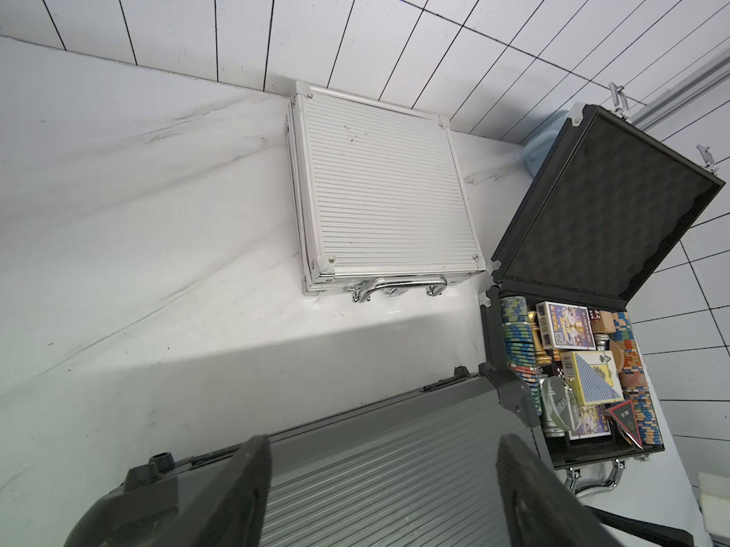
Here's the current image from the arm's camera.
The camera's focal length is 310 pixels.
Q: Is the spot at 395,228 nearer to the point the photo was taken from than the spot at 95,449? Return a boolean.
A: False
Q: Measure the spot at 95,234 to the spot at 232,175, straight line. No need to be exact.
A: 13 cm.
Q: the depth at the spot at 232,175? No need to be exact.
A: 33 cm.
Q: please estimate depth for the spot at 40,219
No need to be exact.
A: 25 cm.
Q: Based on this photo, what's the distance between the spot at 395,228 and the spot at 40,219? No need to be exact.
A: 30 cm.
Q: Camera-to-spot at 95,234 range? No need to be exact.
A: 27 cm.
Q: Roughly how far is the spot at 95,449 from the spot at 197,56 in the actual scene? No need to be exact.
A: 37 cm.
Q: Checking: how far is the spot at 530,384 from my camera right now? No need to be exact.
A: 36 cm.
